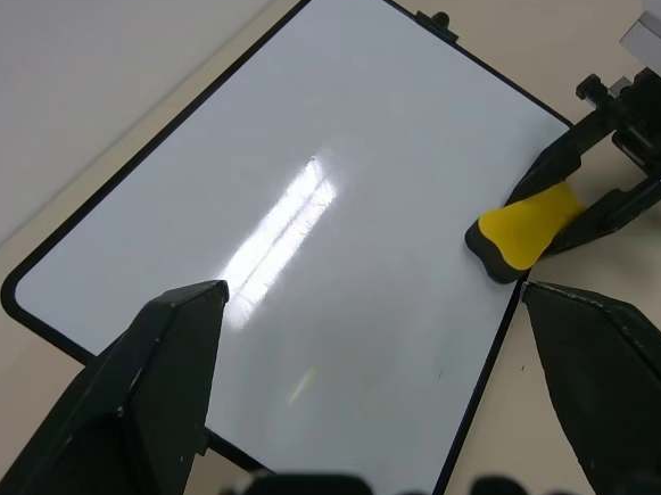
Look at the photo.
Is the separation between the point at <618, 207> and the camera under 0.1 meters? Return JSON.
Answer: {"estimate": false}
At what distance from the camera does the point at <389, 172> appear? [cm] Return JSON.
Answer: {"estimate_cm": 24.2}
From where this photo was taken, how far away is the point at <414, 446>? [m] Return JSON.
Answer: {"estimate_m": 0.191}
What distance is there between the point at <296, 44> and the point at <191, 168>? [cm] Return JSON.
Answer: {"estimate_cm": 10.3}
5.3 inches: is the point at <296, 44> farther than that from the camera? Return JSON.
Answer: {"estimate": true}
